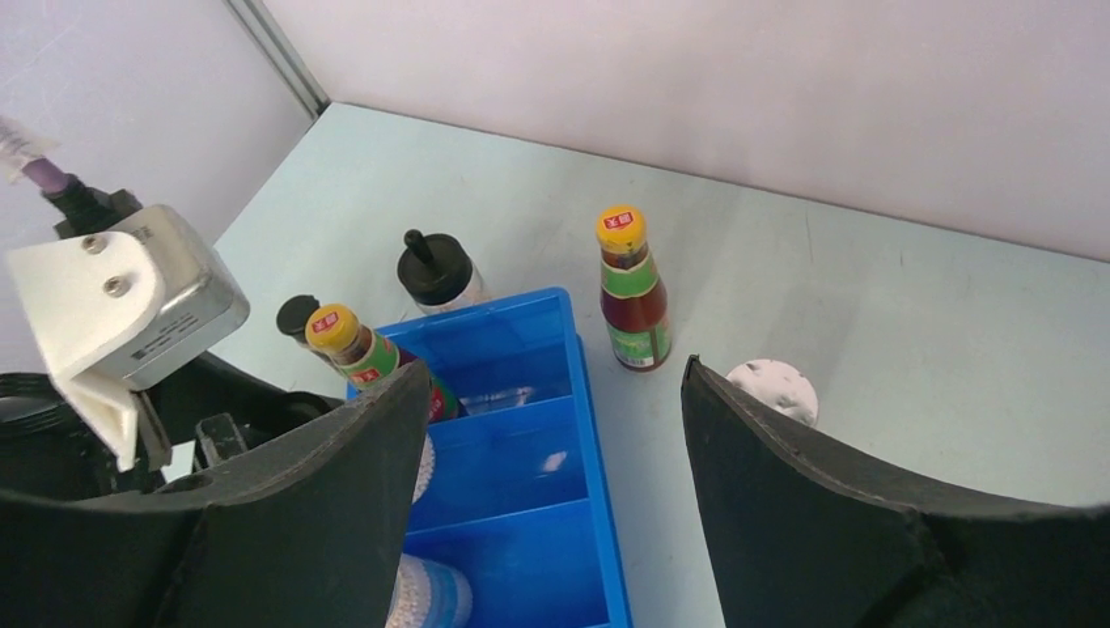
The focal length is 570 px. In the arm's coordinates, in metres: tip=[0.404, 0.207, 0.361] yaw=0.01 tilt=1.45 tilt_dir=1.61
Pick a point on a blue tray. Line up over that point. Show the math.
Blue tray: at (511, 520)
Going straight down, the gripper lands at: (655, 565)
Error right in the image ≈ -0.102 m
Error up in the image ≈ 0.027 m
Image right, in the arm's axes = (cos(yaw), sin(yaw)) = (cos(0.01), sin(0.01)) = (1.000, 0.010)
Image up, in the arm's axes = (-sin(yaw), cos(yaw)) = (-0.010, 1.000)
Move = error right × image right + error up × image up = -0.102 × (1.000, 0.010) + 0.027 × (-0.010, 1.000) = (-0.102, 0.026) m
Goal = tip + move = (0.404, 0.207) + (-0.102, 0.026) = (0.302, 0.233) m
Distance to move = √((-0.102)² + 0.026²) = 0.105 m
Lined up before the move (within 0.02 m)? 0.105 ≥ 0.02, so no
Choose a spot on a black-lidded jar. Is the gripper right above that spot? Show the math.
Black-lidded jar: at (437, 274)
Going straight down, the gripper lands at: (655, 565)
Error right in the image ≈ -0.156 m
Error up in the image ≈ 0.219 m
Image right, in the arm's axes = (cos(yaw), sin(yaw)) = (cos(0.01), sin(0.01)) = (1.000, 0.010)
Image up, in the arm's axes = (-sin(yaw), cos(yaw)) = (-0.010, 1.000)
Move = error right × image right + error up × image up = -0.156 × (1.000, 0.010) + 0.219 × (-0.010, 1.000) = (-0.158, 0.217) m
Goal = tip + move = (0.404, 0.207) + (-0.158, 0.217) = (0.246, 0.424) m
Distance to move = √((-0.158)² + 0.217²) = 0.268 m
Lined up (within 0.02 m)? 0.268 ≥ 0.02, so no
